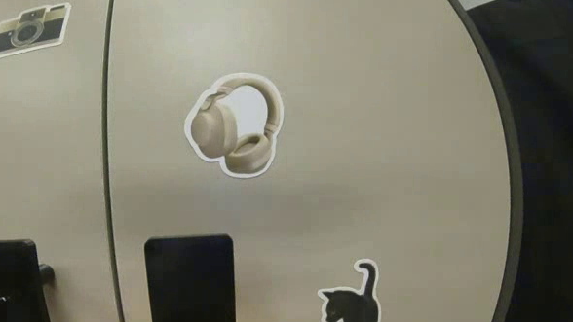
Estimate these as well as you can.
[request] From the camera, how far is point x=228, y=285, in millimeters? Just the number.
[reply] 93
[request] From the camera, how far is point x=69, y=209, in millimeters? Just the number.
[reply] 131
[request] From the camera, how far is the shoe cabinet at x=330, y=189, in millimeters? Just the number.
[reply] 169
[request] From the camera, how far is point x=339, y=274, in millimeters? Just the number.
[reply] 165
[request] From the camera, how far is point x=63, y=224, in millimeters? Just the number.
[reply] 129
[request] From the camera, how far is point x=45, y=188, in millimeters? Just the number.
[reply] 128
